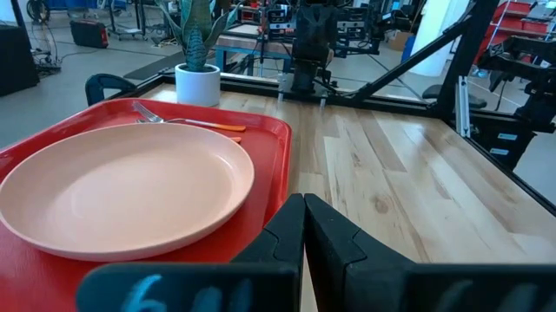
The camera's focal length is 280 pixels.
I'm checking: pixel x=237, y=281 further than 1.5 cm from the camera? Reply YES or NO.
YES
How far away from the viewer does pixel x=265, y=50 sit?
About 166.0 cm
Depth comparison between pixel x=165, y=162 and pixel x=38, y=54: which is farther?
Pixel x=38, y=54
